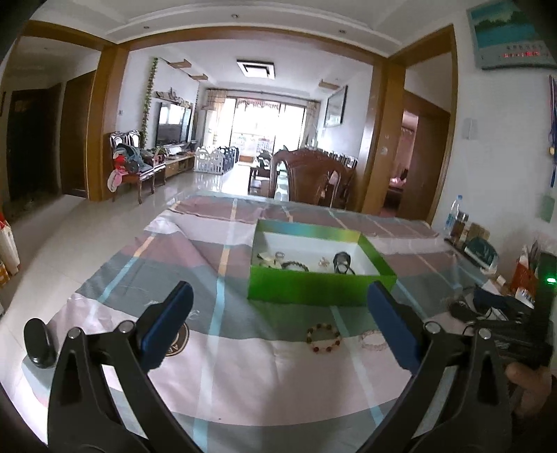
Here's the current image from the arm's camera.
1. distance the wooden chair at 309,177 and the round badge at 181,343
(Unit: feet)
3.6 feet or so.
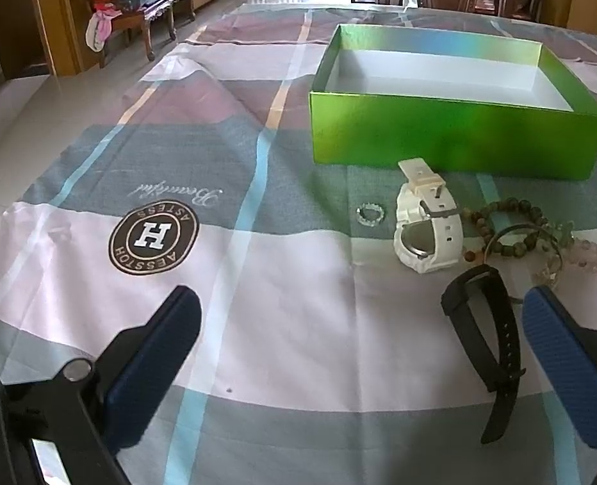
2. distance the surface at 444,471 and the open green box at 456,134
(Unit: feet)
0.8 feet or so.
